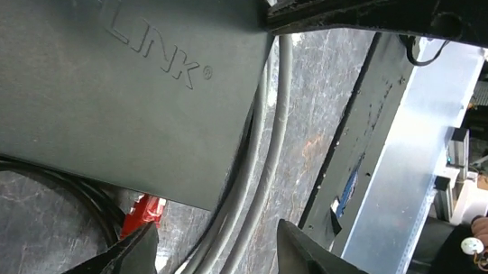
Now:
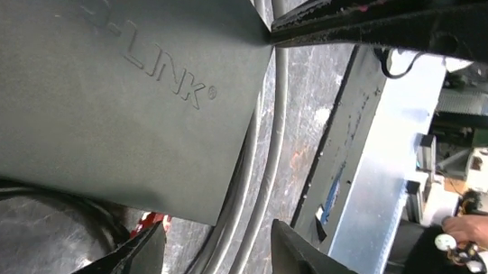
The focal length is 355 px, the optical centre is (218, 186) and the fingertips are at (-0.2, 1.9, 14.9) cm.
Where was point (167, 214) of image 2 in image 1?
[158, 197]
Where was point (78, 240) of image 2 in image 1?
[70, 219]
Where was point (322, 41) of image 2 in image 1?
[318, 26]
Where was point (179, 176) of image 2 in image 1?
[172, 158]
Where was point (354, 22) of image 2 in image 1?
[351, 3]
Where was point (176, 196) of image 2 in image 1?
[168, 179]
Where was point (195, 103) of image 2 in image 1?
[188, 82]
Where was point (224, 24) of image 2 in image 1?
[220, 1]
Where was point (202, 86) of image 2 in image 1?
[196, 65]
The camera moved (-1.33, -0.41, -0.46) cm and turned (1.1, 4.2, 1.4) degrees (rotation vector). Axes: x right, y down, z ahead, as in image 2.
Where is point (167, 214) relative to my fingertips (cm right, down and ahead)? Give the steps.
In image 1: (158, 197)
Lens distortion: small
Without the rotation = (158, 197) rotated by (-1.1, -4.2, -1.4) degrees = (131, 206)
Shift in x = 131 − 167 = -36 px
Pixels from centre = 131 − 218 = -87 px
Depth = (focal length × move right − pixels from centre × move ahead) ÷ shift = (355 × (-1.33) − (-87) × (-0.46)) ÷ (-36) = (-472.15 − 40.02) ÷ (-36) = -512.17 ÷ (-36) = 14.2 cm
Right of the camera = (x − centre x) × depth ÷ focal length = (167 − 218) × 14.2 ÷ 355 = -2.0 cm
Down from the camera = (y − centre y) × depth ÷ focal length = (214 − 186) × 14.2 ÷ 355 = 1.1 cm
From the fingertips = (right, down, depth) − fingertips = (-2.0, 1.1, 14.2) − (-0.2, 1.9, 14.9) = (-1.8, -0.8, -0.7) cm
If I closed now, would that point be between the fingertips? maybe
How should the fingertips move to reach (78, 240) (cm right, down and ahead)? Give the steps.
In image 1: (70, 219)
Lens distortion: small
Without the rotation = (70, 219) rotated by (-1.1, -4.2, -1.4) degrees = (39, 231)
Shift in x = 39 − 78 = -39 px
Pixels from centre = 39 − 218 = -179 px
Depth = (focal length × move right − pixels from centre × move ahead) ÷ shift = (355 × (-1.33) − (-179) × (-0.46)) ÷ (-39) = (-472.15 − 82.34) ÷ (-39) = -554.49 ÷ (-39) = 14.2 cm
Right of the camera = (x − centre x) × depth ÷ focal length = (78 − 218) × 14.2 ÷ 355 = -5.6 cm
Down from the camera = (y − centre y) × depth ÷ focal length = (240 − 186) × 14.2 ÷ 355 = 2.2 cm
From the fingertips = (right, down, depth) − fingertips = (-5.6, 2.2, 14.2) − (-0.2, 1.9, 14.9) = (-5.4, 0.3, -0.7) cm
If I closed now, would that point be between the fingertips? no
